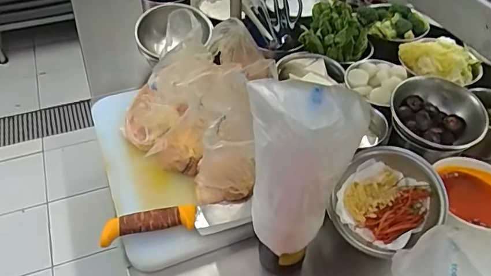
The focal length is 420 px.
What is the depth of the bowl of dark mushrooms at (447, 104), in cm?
72.1
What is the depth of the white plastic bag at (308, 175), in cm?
48.6
